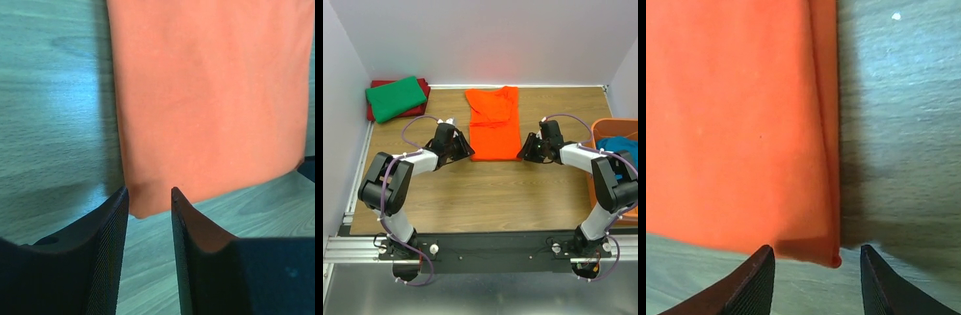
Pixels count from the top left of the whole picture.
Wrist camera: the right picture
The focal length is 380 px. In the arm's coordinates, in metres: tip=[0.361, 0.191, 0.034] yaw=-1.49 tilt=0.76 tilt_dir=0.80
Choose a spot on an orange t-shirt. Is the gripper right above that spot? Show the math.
Orange t-shirt: at (684, 106)
Spot straight below the gripper: (821, 250)
Gap right in the image: about -0.070 m
Gap up in the image: about 0.055 m
Image right, in the arm's axes = (cos(yaw), sin(yaw)) = (cos(-1.49), sin(-1.49)) = (0.081, -0.997)
Image up, in the arm's axes = (-sin(yaw), cos(yaw)) = (0.997, 0.081)
Move = gap right * image right + gap up * image up = -0.070 * (0.081, -0.997) + 0.055 * (0.997, 0.081) = (0.049, 0.074) m
Target = tip + move = (0.361, 0.191) + (0.049, 0.074) = (0.410, 0.265) m
Distance to move = sqrt(0.049^2 + 0.074^2) = 0.089 m
Lined up (within 0.02 m)? 0.089 >= 0.02, so no
